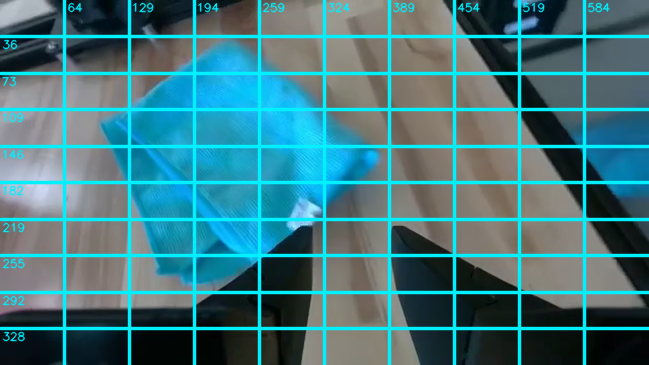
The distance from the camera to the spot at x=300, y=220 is 0.20 metres.
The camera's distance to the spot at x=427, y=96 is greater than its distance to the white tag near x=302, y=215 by 0.06 metres.
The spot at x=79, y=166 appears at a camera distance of 0.30 metres.
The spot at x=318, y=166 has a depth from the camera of 0.21 metres.
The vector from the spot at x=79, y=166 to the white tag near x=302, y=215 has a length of 0.24 metres.
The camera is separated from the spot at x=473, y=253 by 0.20 metres.
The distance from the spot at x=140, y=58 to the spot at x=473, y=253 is 0.39 metres.
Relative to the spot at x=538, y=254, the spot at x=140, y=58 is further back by 0.17 metres.
